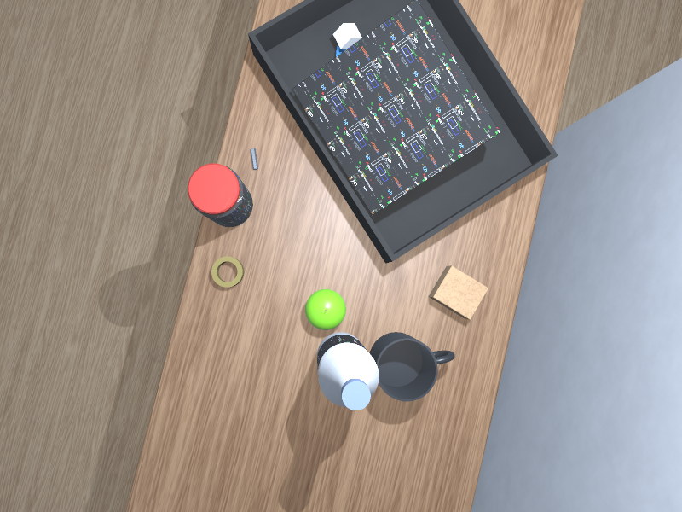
how far is the mug located at (407, 365) from the box located at (395, 108) in real life
Measure in metres. Roughly is fine. Number only.
=> 0.40
Of the point at (503, 276) and the box located at (395, 108), which one is farther from the camera?
=> point at (503, 276)
The bottle located at (346, 371) is it farther from camera than the mug located at (407, 365)?
=> No
Need depth of the block located at (347, 35) from the camera. Measure in metres. Roughly is fine. Number only.
=> 0.83
Any idea how far the block located at (347, 35) is from the bottle located at (346, 371) (metres)? Roughly is fine. Number only.
=> 0.52
Is the point at (469, 106) more distant from the camera than 1.3 metres?
=> No
